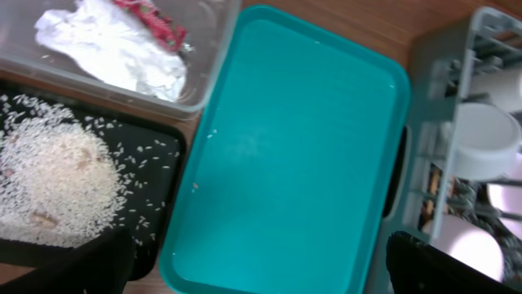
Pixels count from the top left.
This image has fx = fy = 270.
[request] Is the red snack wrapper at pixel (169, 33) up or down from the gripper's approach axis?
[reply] up
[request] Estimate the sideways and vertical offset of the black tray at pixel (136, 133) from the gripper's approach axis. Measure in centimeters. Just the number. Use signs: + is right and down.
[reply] (-16.4, 6.3)
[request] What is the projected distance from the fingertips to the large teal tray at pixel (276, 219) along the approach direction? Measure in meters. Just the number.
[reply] 0.231
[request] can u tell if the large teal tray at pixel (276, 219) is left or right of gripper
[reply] right
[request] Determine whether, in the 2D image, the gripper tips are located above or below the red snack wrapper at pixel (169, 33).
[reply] below
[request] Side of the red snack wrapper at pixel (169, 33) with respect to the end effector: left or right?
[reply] left
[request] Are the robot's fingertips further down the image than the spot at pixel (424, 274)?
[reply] no
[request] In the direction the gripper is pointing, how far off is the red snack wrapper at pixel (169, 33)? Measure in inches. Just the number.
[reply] 10.4
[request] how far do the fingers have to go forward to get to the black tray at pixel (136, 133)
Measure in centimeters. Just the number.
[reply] 24.6
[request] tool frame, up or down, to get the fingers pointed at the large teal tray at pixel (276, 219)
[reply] down
